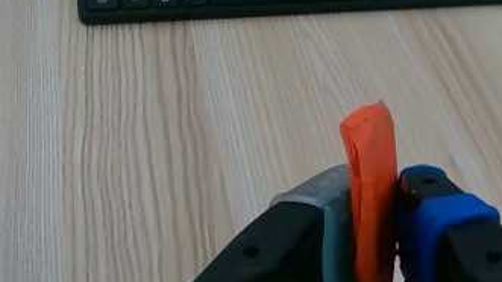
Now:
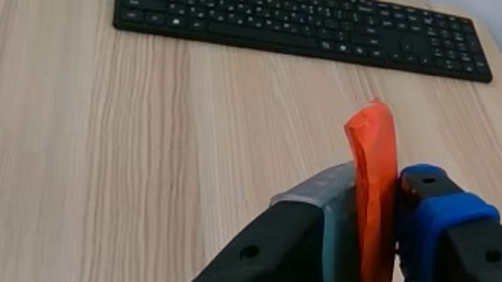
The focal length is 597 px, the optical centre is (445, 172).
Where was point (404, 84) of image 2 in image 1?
[488, 23]
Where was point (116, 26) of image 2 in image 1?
[85, 21]
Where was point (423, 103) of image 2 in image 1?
out of view
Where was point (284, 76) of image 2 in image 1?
[326, 45]
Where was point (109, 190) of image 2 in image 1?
[106, 275]
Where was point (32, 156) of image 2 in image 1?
out of view
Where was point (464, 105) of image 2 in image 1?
out of view
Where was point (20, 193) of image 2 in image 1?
out of view
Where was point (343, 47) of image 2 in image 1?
out of view
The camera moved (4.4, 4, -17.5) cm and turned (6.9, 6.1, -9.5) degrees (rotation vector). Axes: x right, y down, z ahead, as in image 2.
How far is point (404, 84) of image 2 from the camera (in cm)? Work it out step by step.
Match in image 1: (488, 23)
Lens distortion: small
Without the rotation = (488, 23) rotated by (-6.9, -6.1, 9.5) degrees = (442, 101)
Parallax in x = 442 - 404 = 38 px
Pixels from centre = 442 - 445 = -3 px
Depth = (focal length * move right - pixels from centre * move ahead) / parallax = (597 * 4.4 - (-3) * (-17.5)) / 38 = (2626.8 - 52.5) / 38 = 2574.3 / 38 = 67.7 cm
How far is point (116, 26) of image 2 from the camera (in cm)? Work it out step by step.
Match in image 1: (85, 21)
Lens distortion: too large to triangulate
Estimated depth ≈ 55.1 cm
